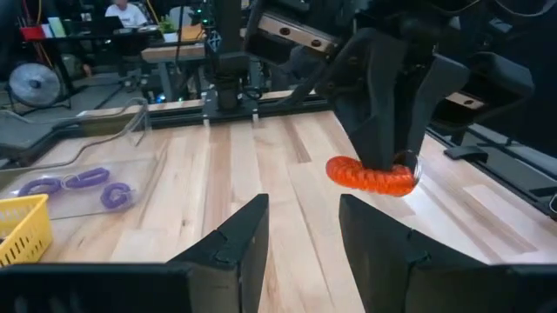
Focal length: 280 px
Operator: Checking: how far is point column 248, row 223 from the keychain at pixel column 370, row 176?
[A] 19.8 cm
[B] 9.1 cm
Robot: [B]
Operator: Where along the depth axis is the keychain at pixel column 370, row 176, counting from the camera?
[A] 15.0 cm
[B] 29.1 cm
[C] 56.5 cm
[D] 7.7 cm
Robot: [A]
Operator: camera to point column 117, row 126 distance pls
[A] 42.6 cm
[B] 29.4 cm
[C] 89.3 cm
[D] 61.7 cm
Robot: [D]
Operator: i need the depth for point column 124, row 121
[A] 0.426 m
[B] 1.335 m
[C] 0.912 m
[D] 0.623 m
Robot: [D]
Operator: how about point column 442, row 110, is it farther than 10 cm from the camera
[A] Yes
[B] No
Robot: [A]
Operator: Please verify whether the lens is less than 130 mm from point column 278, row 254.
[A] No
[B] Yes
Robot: [A]
